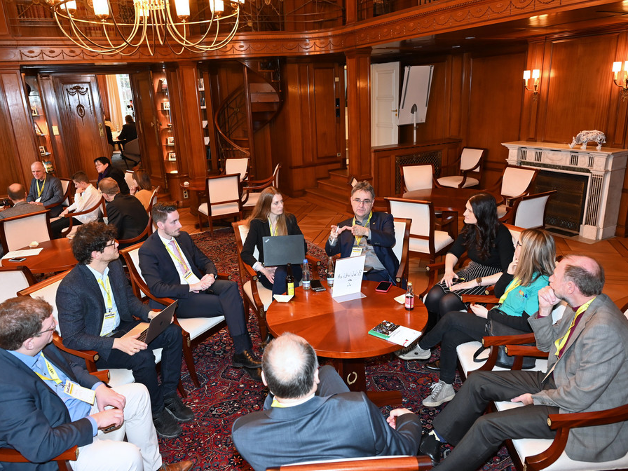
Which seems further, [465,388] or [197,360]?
[197,360]

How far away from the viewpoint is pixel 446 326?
3.08 metres

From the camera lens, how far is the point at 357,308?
10.0 ft

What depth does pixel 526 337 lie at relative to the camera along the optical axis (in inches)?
105

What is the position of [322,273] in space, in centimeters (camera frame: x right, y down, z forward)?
(10, 46, 548)

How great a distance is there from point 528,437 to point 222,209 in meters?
5.73

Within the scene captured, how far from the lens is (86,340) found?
2.73m

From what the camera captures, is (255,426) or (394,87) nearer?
(255,426)

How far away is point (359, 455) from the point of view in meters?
1.67

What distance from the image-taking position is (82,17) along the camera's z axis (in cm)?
794

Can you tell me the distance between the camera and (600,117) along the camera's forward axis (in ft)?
21.9

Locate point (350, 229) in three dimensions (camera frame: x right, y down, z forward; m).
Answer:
(0.30, -0.05, 3.80)

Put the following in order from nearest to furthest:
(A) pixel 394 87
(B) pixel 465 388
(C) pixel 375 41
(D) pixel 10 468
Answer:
(D) pixel 10 468
(B) pixel 465 388
(C) pixel 375 41
(A) pixel 394 87

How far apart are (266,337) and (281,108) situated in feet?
21.3

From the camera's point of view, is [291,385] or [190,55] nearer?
[291,385]

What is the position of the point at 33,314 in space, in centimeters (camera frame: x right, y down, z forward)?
(-127, 36, 202)

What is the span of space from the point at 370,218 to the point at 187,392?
6.68 ft

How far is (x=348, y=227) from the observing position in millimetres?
3797

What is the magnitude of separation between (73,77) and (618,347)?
10.1 meters

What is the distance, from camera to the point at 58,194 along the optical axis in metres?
6.45

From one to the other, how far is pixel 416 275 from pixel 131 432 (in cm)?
374

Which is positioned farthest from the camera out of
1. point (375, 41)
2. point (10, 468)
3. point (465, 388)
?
point (375, 41)

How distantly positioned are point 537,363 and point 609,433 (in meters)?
0.75
